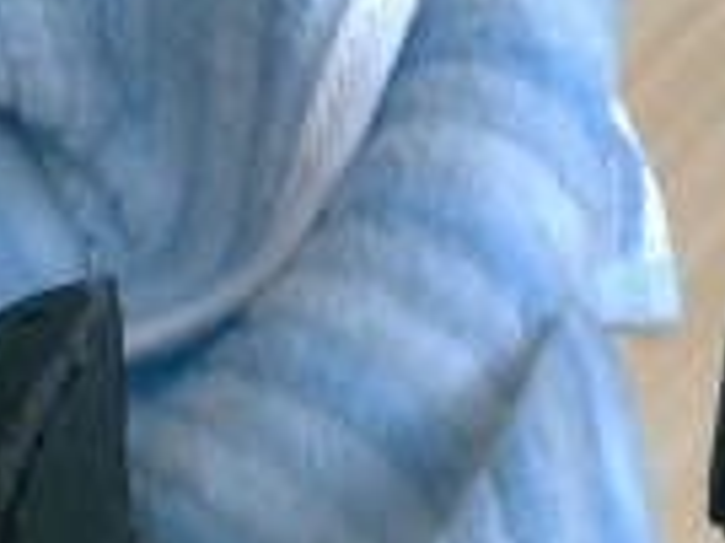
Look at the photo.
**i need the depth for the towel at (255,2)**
The towel at (255,2) sits about 5.0 inches away.

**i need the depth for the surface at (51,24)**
The surface at (51,24) sits about 5.4 inches away.

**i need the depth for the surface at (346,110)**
The surface at (346,110) sits about 4.7 inches away.

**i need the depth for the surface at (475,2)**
The surface at (475,2) sits about 4.7 inches away.

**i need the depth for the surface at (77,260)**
The surface at (77,260) sits about 6.1 inches away.

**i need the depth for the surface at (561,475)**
The surface at (561,475) sits about 5.5 inches away.

